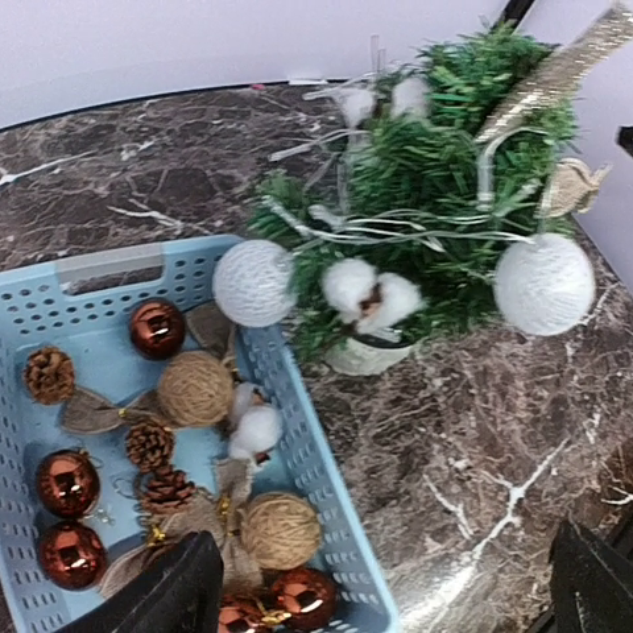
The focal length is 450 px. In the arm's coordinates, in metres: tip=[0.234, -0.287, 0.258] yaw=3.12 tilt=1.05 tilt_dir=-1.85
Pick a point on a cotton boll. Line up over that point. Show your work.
Cotton boll: pixel (348, 282)
Going straight down, the gripper lands at: (253, 567)
Error right in the picture ~ 0.013 m
Error up in the picture ~ 0.131 m
Picture right, in the arm's axes = (cos(yaw), sin(yaw)) = (cos(3.12), sin(3.12)) = (-1.000, 0.022)
Picture up, in the arm's axes = (-sin(yaw), cos(yaw)) = (-0.022, -1.000)
Move = error right * picture right + error up * picture up = 0.013 * (-1.000, 0.022) + 0.131 * (-0.022, -1.000) = (-0.016, -0.131) m
Target = tip + move = (0.234, -0.287) + (-0.016, -0.131) = (0.218, -0.418) m
Distance to move = sqrt((-0.016)**2 + (-0.131)**2) = 0.132 m
Lined up already (within 0.02 m)? 0.132 >= 0.02, so no
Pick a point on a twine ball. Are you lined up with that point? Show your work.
Twine ball: pixel (195, 385)
Going straight down, the gripper lands at: (253, 567)
Error right in the picture ~ -0.053 m
Error up in the picture ~ 0.112 m
Picture right, in the arm's axes = (cos(yaw), sin(yaw)) = (cos(3.12), sin(3.12)) = (-1.000, 0.022)
Picture up, in the arm's axes = (-sin(yaw), cos(yaw)) = (-0.022, -1.000)
Move = error right * picture right + error up * picture up = -0.053 * (-1.000, 0.022) + 0.112 * (-0.022, -1.000) = (0.051, -0.113) m
Target = tip + move = (0.234, -0.287) + (0.051, -0.113) = (0.285, -0.400) m
Distance to move = sqrt(0.051**2 + (-0.113)**2) = 0.124 m
Lined up (within 0.02 m)? 0.124 >= 0.02, so no
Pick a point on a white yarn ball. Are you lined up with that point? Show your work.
White yarn ball: pixel (543, 289)
Going straight down, the gripper lands at: (253, 567)
Error right in the picture ~ 0.090 m
Error up in the picture ~ 0.112 m
Picture right, in the arm's axes = (cos(yaw), sin(yaw)) = (cos(3.12), sin(3.12)) = (-1.000, 0.022)
Picture up, in the arm's axes = (-sin(yaw), cos(yaw)) = (-0.022, -1.000)
Move = error right * picture right + error up * picture up = 0.090 * (-1.000, 0.022) + 0.112 * (-0.022, -1.000) = (-0.092, -0.110) m
Target = tip + move = (0.234, -0.287) + (-0.092, -0.110) = (0.142, -0.397) m
Distance to move = sqrt((-0.092)**2 + (-0.110)**2) = 0.143 m
Lined up (within 0.02 m)? 0.143 >= 0.02, so no
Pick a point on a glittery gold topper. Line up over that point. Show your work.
Glittery gold topper: pixel (555, 78)
Going straight down, the gripper lands at: (253, 567)
Error right in the picture ~ 0.059 m
Error up in the picture ~ 0.166 m
Picture right, in the arm's axes = (cos(yaw), sin(yaw)) = (cos(3.12), sin(3.12)) = (-1.000, 0.022)
Picture up, in the arm's axes = (-sin(yaw), cos(yaw)) = (-0.022, -1.000)
Move = error right * picture right + error up * picture up = 0.059 * (-1.000, 0.022) + 0.166 * (-0.022, -1.000) = (-0.063, -0.165) m
Target = tip + move = (0.234, -0.287) + (-0.063, -0.165) = (0.171, -0.452) m
Distance to move = sqrt((-0.063)**2 + (-0.165)**2) = 0.177 m
Lined up already (within 0.02 m)? 0.177 >= 0.02, so no
